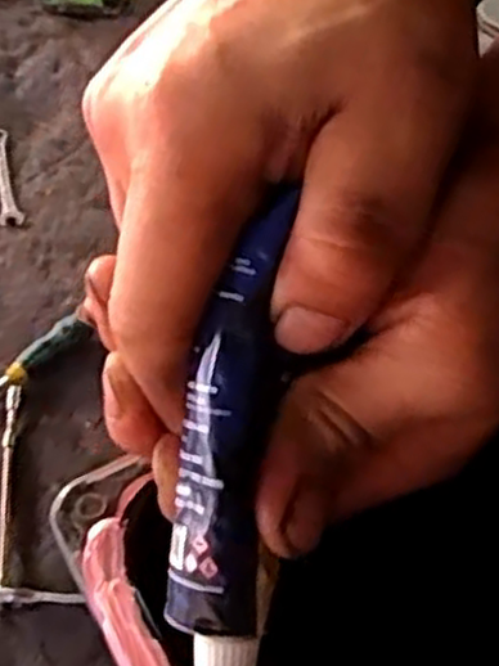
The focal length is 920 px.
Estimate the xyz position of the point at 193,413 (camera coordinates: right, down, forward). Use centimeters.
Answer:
(-1.2, 1.7, 20.2)

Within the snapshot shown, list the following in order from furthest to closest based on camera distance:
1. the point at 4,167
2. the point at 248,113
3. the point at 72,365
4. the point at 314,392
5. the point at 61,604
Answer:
the point at 4,167
the point at 72,365
the point at 61,604
the point at 314,392
the point at 248,113

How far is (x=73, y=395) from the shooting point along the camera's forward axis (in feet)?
3.138

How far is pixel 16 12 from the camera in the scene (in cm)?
136.2

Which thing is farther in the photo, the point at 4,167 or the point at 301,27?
the point at 4,167

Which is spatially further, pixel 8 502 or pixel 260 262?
pixel 8 502

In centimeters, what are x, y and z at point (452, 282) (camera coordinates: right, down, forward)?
(4.2, -1.1, 18.8)

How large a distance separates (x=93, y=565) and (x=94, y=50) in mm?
1115

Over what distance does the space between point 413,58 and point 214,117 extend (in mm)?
41

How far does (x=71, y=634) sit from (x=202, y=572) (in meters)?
0.679

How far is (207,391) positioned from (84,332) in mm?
799

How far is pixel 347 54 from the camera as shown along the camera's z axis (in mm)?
180

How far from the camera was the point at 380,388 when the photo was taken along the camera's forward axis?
196 millimetres

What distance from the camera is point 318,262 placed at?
0.182 metres

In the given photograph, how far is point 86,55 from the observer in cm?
126.1

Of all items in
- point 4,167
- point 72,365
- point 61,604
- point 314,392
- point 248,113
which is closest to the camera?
point 248,113

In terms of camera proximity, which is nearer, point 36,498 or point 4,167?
point 36,498

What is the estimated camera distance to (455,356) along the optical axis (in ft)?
0.612

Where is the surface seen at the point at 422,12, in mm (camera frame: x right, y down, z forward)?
(35, -65, 185)

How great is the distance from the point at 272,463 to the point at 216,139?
0.069 meters

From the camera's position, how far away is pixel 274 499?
0.651 ft

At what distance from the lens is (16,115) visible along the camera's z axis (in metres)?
1.233

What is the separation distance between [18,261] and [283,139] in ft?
3.036
